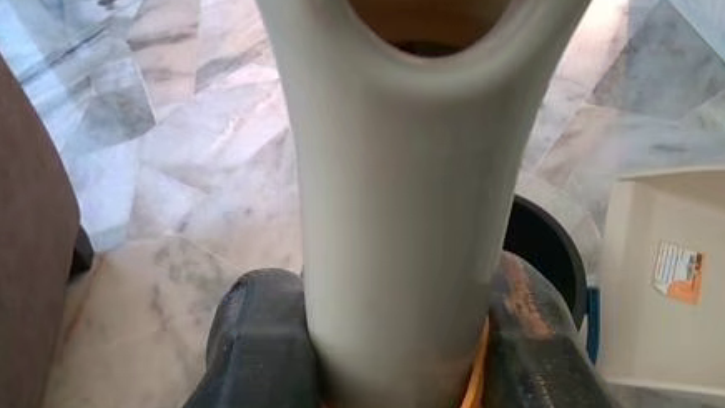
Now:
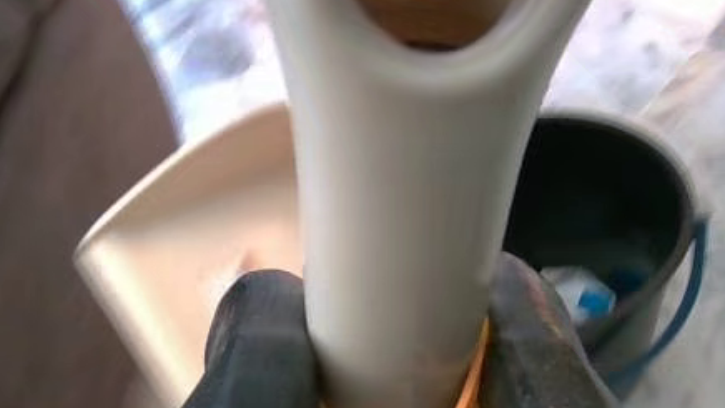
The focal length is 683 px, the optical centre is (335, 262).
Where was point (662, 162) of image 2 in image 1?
[555, 224]
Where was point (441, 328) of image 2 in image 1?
on the gripper
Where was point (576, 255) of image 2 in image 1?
hidden
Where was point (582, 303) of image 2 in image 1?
hidden
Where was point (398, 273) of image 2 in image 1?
moved
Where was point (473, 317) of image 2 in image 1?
on the gripper
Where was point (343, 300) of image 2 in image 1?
moved
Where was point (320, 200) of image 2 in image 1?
moved
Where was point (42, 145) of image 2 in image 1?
out of view
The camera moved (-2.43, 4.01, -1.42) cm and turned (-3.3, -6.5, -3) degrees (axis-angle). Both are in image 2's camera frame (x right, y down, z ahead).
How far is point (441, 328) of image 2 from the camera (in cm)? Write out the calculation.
In image 1: it moves with the camera, so can't triangulate
Estimated depth: about 7.1 cm
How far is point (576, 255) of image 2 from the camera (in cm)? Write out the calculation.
In image 1: hidden, so can't triangulate
Estimated depth: about 90.1 cm
